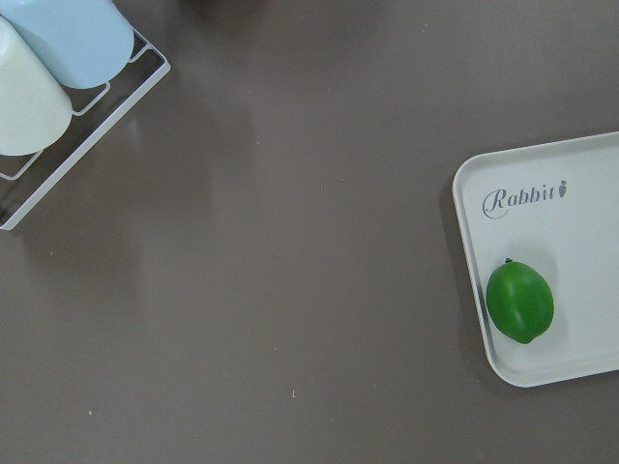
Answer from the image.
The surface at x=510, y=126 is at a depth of 45.0 centimeters.
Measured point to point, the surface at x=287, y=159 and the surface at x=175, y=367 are 22.6 centimeters apart.
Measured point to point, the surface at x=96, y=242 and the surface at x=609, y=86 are 53.6 centimeters apart.
